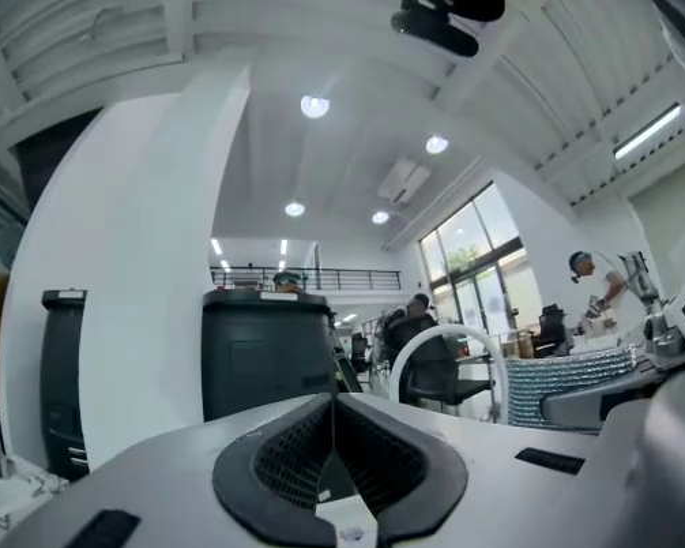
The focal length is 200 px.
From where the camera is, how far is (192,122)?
0.495m

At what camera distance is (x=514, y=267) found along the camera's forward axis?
4.058 meters

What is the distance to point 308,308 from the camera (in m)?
0.765

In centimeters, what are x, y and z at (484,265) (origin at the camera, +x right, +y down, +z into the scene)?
(357.2, -27.8, 470.3)

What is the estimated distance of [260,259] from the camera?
649.8 cm

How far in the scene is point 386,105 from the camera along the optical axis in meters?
3.564

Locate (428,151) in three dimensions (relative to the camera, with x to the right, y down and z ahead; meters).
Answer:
(2.083, -2.970, 4.509)

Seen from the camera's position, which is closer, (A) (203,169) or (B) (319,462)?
(B) (319,462)

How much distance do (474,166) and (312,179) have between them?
4.185 meters

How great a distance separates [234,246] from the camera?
621.7cm

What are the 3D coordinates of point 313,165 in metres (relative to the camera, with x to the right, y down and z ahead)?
(-0.693, -2.760, 4.929)

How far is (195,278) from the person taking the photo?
0.495m

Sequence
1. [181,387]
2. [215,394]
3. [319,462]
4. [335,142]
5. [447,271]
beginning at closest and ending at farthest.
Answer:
[319,462] → [181,387] → [215,394] → [335,142] → [447,271]

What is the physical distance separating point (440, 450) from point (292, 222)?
6.869 metres

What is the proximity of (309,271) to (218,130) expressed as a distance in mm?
6159

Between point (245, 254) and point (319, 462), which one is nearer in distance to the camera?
point (319, 462)

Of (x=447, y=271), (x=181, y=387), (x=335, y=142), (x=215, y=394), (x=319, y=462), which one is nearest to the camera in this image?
(x=319, y=462)

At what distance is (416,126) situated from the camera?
3922 mm

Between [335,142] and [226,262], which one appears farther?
[226,262]

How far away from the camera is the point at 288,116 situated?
3761 millimetres

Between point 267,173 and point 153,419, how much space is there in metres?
5.798

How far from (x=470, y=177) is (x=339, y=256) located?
453.9cm

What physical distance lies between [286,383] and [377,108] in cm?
490.2
